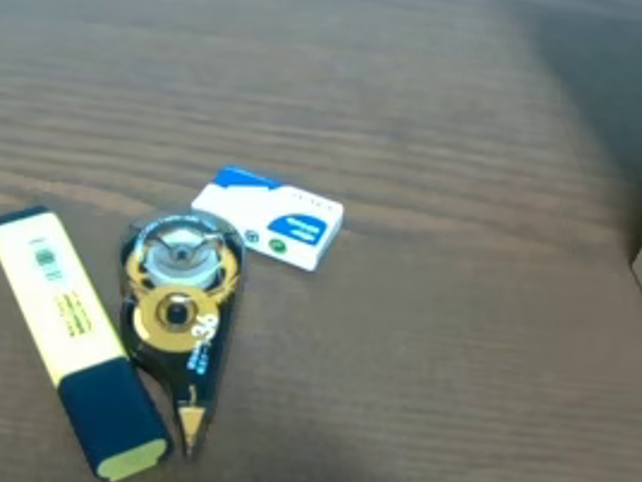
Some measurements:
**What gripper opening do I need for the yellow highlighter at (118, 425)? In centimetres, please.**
Approximately 2.4cm.

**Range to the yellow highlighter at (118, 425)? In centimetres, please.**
Somewhere near 23.5cm.

